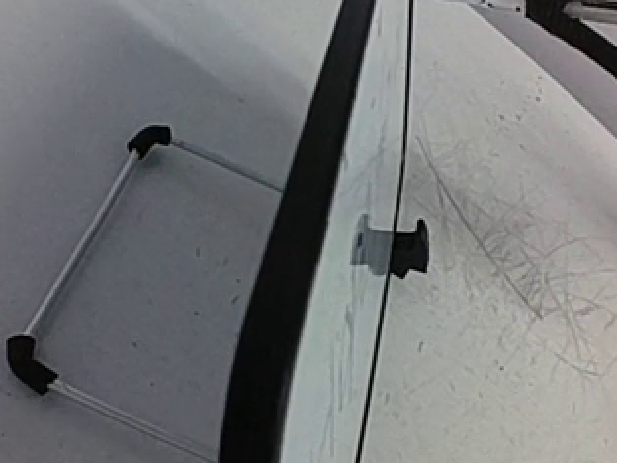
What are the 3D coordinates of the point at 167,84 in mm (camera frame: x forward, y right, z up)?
(387, -84, 87)

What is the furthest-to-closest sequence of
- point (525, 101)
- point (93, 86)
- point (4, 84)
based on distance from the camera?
point (525, 101) → point (93, 86) → point (4, 84)

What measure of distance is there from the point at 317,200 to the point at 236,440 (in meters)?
0.031

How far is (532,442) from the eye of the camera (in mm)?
356

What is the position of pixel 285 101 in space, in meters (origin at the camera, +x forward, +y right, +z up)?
(0.430, -0.015, 0.084)

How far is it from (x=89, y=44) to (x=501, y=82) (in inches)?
15.00

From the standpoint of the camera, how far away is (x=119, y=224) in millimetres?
315

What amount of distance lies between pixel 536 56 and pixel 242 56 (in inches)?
15.23

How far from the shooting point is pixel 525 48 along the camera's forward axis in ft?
2.242

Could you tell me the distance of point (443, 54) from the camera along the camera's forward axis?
0.576m

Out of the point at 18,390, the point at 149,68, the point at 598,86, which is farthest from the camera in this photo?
the point at 598,86

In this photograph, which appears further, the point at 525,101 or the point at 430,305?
the point at 525,101

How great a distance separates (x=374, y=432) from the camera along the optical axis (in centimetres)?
31.3

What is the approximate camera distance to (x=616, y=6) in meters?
0.264

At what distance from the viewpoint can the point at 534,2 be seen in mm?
276

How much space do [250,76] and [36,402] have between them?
0.258 m

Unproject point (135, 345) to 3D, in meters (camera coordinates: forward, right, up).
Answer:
(0.282, -0.074, -0.050)

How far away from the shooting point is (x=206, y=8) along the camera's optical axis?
1.481 feet

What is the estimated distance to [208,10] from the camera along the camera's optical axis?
0.451 metres

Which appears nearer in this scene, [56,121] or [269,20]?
[56,121]

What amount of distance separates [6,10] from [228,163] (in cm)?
16.6

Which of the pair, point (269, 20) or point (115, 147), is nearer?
point (115, 147)

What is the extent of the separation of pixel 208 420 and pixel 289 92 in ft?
0.777
